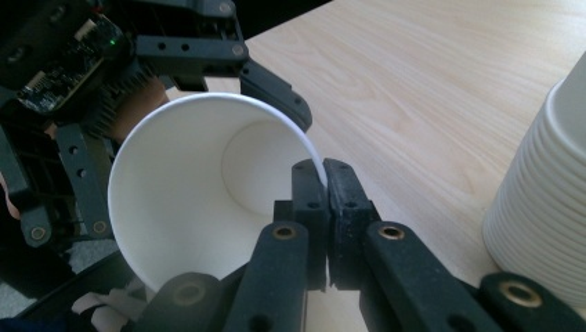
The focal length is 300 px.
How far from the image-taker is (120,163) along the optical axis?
0.087 meters

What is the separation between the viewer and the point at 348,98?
31.0cm

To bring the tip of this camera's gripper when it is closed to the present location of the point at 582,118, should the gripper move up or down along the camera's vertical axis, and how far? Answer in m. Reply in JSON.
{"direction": "up", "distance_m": 0.023}

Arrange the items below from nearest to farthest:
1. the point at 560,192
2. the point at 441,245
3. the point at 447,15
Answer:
the point at 560,192 → the point at 441,245 → the point at 447,15

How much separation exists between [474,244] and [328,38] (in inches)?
12.27

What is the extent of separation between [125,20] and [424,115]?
23.9 centimetres

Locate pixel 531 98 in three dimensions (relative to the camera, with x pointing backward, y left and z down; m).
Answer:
(-0.256, -0.205, -0.057)

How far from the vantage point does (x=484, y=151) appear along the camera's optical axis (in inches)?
9.17

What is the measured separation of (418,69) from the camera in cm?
31.5

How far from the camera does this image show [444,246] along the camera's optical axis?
194 mm

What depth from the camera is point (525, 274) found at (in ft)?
0.531

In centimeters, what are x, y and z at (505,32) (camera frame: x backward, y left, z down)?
(-32.3, -23.1, -14.4)

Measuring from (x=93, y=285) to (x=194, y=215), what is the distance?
312 millimetres

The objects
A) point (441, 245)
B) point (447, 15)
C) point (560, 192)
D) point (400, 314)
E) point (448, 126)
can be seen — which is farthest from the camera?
point (447, 15)

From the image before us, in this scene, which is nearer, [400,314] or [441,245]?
[400,314]

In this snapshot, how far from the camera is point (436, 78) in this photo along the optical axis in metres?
0.300

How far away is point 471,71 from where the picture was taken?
29.6 cm

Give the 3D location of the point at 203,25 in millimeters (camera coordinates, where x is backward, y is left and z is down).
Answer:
(-148, 44, -69)

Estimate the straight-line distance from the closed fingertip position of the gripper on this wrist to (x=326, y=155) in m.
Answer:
0.158

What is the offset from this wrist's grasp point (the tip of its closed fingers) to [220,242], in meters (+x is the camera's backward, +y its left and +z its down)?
(-0.012, 0.039, 0.025)

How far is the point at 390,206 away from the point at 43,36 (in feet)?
0.696

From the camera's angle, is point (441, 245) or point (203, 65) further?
point (441, 245)

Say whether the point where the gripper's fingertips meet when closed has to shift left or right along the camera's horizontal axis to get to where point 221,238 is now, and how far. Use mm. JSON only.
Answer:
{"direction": "left", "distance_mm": 38}

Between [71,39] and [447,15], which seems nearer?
[71,39]

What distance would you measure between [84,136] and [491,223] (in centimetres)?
21.8

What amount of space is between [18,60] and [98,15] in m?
0.035

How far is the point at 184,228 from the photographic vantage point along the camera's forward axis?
102mm
